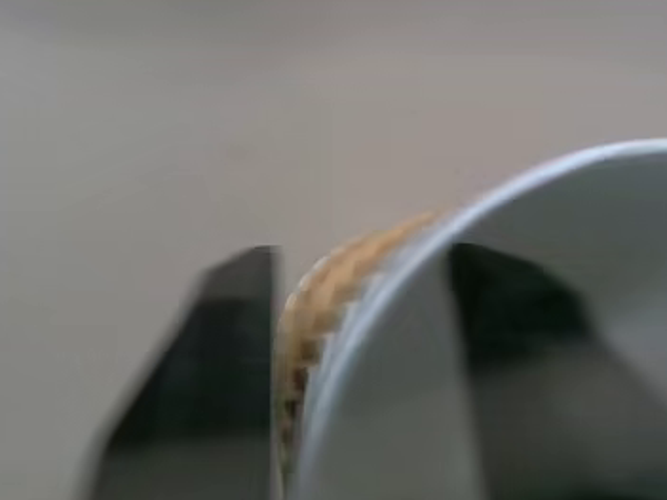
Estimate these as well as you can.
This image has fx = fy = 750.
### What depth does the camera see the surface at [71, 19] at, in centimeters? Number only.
14.4

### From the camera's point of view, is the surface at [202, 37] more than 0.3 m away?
no

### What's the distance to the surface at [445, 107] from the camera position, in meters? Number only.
0.162

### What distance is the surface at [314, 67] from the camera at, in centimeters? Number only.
15.5

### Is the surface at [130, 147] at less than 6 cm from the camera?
no

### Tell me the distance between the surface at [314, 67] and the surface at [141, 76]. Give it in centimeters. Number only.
3.6

